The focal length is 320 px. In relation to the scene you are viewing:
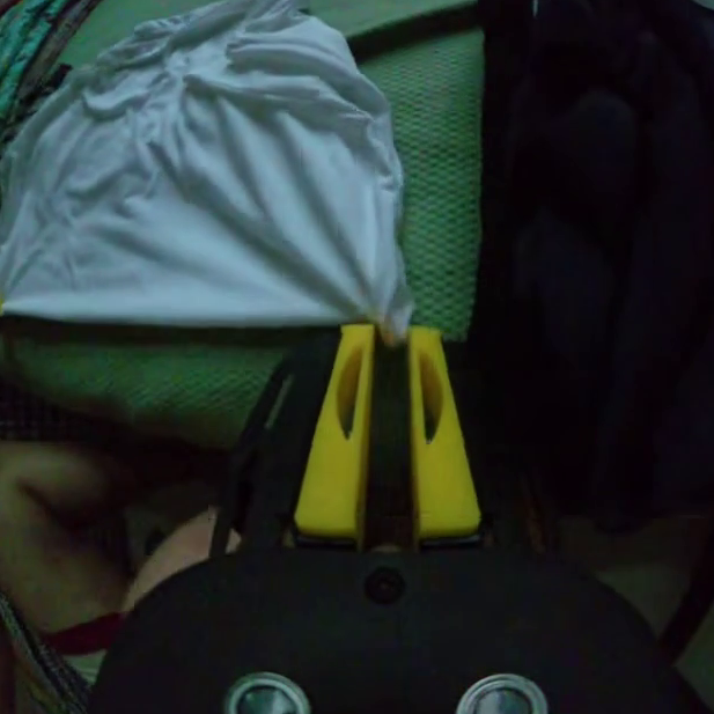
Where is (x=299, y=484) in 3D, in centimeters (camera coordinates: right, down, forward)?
(-1.3, 2.8, 7.0)

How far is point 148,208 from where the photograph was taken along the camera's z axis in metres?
0.210

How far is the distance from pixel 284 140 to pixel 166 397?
0.593ft

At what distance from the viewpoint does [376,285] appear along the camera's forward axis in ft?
0.489

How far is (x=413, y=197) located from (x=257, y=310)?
112mm

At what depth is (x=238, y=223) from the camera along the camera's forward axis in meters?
0.187

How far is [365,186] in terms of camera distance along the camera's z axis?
160 mm

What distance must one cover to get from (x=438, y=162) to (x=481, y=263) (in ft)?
0.240

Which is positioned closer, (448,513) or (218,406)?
(448,513)

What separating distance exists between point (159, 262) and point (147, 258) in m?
0.014

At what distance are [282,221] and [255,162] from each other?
0.057 metres

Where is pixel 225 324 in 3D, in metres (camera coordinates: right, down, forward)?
(-0.076, -0.018, 0.180)

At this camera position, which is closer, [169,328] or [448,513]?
[448,513]

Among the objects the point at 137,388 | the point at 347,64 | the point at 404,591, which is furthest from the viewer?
the point at 137,388

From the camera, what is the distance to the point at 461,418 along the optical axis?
8.0 centimetres

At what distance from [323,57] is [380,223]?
0.463ft

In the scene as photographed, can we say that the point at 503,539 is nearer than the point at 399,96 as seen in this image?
Yes

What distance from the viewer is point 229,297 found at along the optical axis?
182mm

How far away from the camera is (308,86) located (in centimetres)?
16.8

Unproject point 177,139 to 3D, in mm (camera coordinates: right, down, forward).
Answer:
(-148, -168, 204)

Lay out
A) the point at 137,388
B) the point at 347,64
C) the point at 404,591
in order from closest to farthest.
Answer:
the point at 404,591 → the point at 347,64 → the point at 137,388

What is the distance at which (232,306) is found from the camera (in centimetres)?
17.9

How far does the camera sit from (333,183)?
6.36 inches
